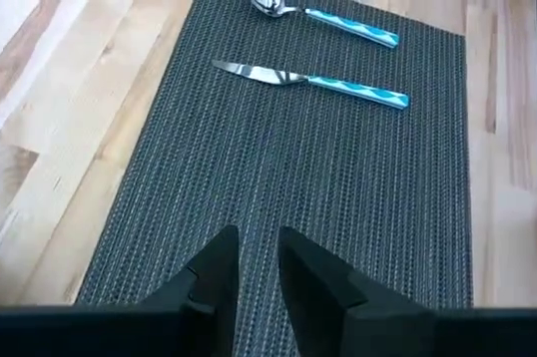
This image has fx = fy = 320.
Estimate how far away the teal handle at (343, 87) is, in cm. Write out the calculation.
Real span ≈ 12.8 cm
Edges: (307, 78), (408, 103)
Span in pixels = sqrt((408 - 307)^2 + (103 - 78)^2) = 104 px
Distance from the camera = focal length * real span / span in pixels = 320 * 12.8 / 104 = 39.4 cm
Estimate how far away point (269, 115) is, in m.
0.36
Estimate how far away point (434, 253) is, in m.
0.33
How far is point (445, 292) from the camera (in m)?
0.32
